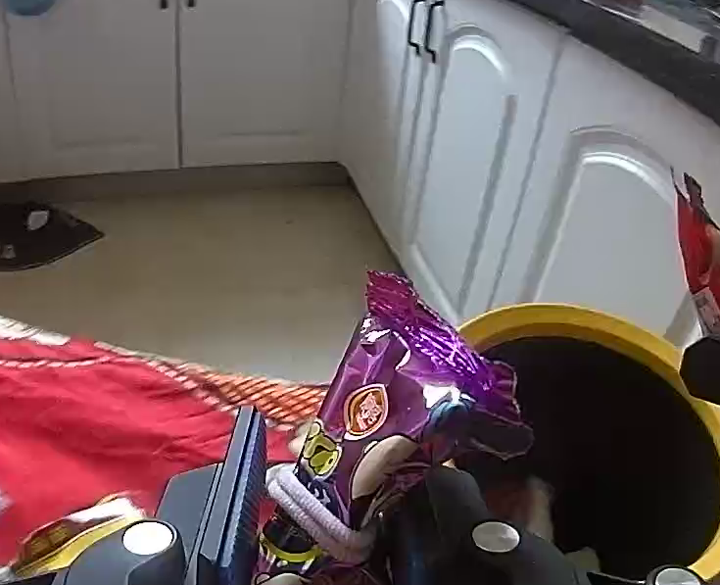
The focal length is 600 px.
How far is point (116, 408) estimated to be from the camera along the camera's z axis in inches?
11.43

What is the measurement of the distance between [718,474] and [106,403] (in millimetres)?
431

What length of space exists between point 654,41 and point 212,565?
1.791 feet

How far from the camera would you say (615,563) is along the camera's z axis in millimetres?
492

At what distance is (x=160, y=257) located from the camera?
1.343 meters

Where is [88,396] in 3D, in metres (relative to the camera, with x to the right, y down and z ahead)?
(-0.143, 0.056, 0.294)

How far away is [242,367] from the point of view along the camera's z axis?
1.099 metres

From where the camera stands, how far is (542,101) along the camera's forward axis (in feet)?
2.295

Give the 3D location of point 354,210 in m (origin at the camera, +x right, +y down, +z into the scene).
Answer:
(-0.015, -0.217, 1.584)

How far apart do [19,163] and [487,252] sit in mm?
1167

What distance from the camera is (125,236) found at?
1387mm

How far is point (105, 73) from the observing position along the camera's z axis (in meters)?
1.261

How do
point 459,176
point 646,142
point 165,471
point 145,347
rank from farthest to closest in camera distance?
point 145,347, point 459,176, point 646,142, point 165,471

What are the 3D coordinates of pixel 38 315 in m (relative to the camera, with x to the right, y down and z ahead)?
(-0.666, 0.049, 1.131)

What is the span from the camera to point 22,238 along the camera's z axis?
1.298 meters

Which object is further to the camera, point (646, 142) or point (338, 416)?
point (646, 142)

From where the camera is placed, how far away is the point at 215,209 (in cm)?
153.2

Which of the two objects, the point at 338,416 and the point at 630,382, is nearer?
the point at 338,416

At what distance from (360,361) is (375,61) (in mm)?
1264

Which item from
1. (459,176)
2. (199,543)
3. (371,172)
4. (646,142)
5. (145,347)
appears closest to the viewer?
(199,543)

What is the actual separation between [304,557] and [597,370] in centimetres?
46.6

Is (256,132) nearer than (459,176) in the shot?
No

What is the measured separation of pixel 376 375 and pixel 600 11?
0.570 m
